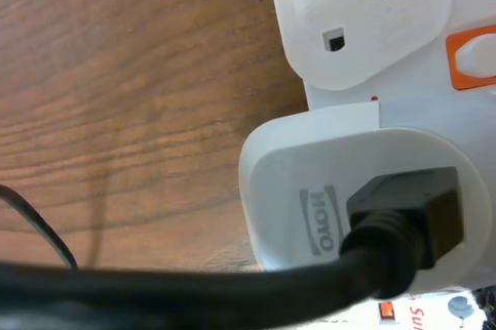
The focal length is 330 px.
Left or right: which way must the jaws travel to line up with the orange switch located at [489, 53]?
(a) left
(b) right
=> (b) right
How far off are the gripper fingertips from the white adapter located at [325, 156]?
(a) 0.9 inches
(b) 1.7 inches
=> (b) 1.7 inches
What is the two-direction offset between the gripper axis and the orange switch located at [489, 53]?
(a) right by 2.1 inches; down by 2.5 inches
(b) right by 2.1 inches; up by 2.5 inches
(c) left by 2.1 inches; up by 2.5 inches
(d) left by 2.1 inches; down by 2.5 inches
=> (b) right by 2.1 inches; up by 2.5 inches
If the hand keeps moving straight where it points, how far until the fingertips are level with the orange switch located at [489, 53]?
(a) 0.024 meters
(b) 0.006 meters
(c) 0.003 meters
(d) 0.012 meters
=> (a) 0.024 meters
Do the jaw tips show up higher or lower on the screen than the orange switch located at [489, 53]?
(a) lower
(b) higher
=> (a) lower
